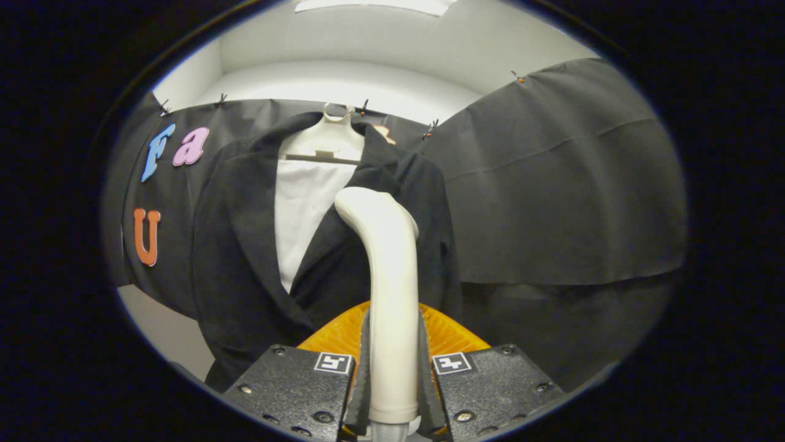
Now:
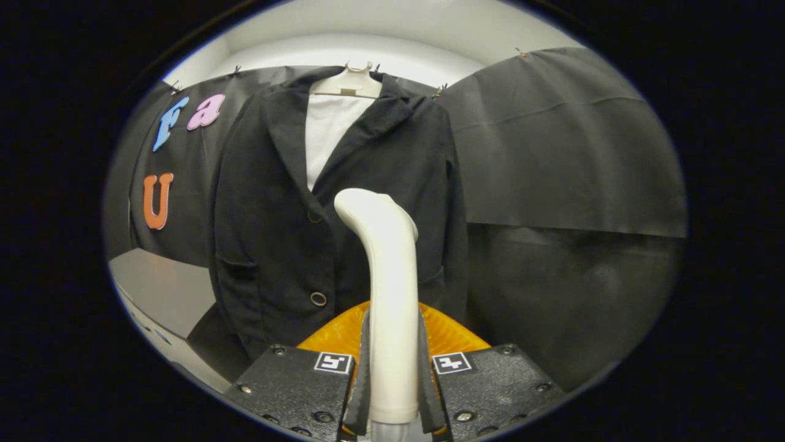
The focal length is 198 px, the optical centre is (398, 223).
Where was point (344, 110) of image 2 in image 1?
[319, 185]
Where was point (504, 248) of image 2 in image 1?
[502, 305]
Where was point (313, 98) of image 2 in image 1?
[282, 165]
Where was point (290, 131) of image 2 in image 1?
[256, 219]
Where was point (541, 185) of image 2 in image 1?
[543, 241]
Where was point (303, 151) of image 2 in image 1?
[274, 242]
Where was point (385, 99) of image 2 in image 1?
[367, 169]
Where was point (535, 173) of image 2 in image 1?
[536, 227]
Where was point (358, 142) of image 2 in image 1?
[336, 241]
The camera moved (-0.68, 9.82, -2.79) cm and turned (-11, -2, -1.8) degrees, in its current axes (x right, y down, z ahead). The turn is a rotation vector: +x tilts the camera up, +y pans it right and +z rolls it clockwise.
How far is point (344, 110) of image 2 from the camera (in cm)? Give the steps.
Match in image 1: (319, 185)
Lens distortion: too large to triangulate
Depth by eye ~ 24.7 cm
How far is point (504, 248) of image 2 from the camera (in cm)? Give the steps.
Match in image 1: (502, 305)
Lens distortion: too large to triangulate
Depth by eye ~ 50.3 cm
